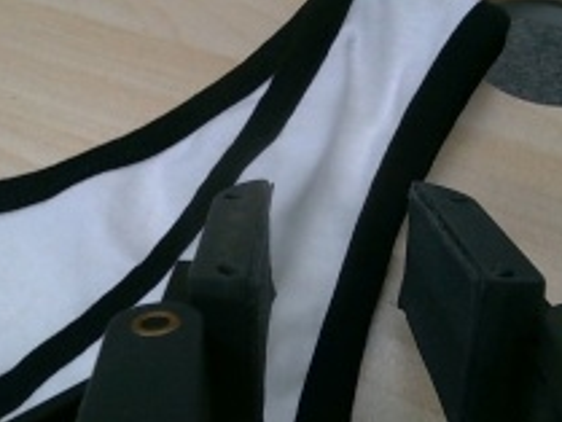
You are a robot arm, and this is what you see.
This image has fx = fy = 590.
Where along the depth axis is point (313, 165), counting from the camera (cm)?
14.2 cm
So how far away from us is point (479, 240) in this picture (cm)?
7.9 cm
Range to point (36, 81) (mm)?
167 mm
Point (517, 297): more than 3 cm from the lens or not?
yes
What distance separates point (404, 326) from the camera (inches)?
4.8 in
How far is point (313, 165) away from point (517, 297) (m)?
0.077 m
